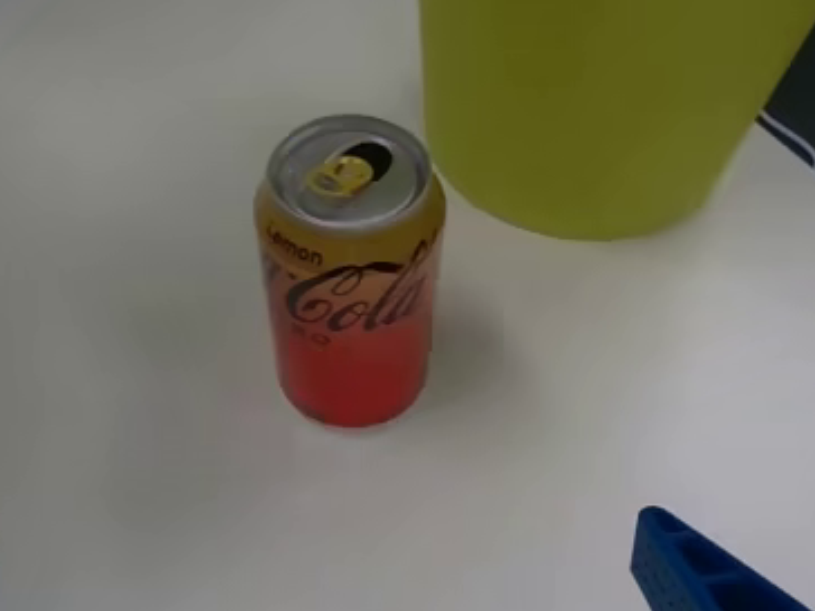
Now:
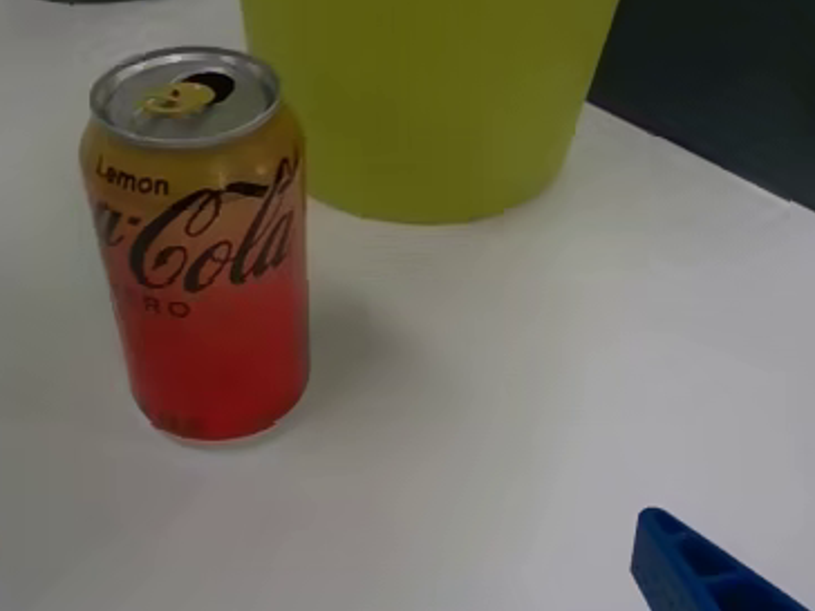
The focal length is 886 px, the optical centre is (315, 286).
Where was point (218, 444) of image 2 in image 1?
[340, 427]
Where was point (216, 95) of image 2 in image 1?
[373, 173]
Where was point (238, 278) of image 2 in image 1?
[371, 326]
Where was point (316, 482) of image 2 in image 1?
[416, 478]
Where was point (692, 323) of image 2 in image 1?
[793, 386]
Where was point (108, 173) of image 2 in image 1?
[275, 235]
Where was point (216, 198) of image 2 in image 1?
[359, 272]
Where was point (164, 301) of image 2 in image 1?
[309, 331]
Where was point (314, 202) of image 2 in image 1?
[460, 205]
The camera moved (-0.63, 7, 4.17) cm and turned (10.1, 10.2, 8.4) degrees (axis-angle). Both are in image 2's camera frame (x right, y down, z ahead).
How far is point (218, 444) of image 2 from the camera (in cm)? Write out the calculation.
In image 1: (340, 427)
Lens distortion: small
With the camera's turn undone = (340, 427) rotated by (-10.1, -10.2, -8.4) degrees = (212, 602)
Disparity in y = 602 − 444 = 158 px
Pixels from centre = 602 − 286 = 316 px
Depth = (focal length × move down − pixels from centre × move ahead) / disparity = (886 × 7 − 316 × 4.17) / 158 = (6202 − 1317.72) / 158 = 4884.28 / 158 = 30.9 cm
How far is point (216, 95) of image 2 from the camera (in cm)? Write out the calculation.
In image 1: (373, 173)
Lens distortion: small
With the camera's turn undone = (373, 173) rotated by (-10.1, -10.2, -8.4) degrees = (209, 334)
Disparity in y = 334 − 95 = 239 px
Pixels from centre = 334 − 286 = 48 px
Depth = (focal length × move down − pixels from centre × move ahead) / disparity = (886 × 7 − 48 × 4.17) / 239 = (6202 − 200.16) / 239 = 6001.84 / 239 = 25.1 cm
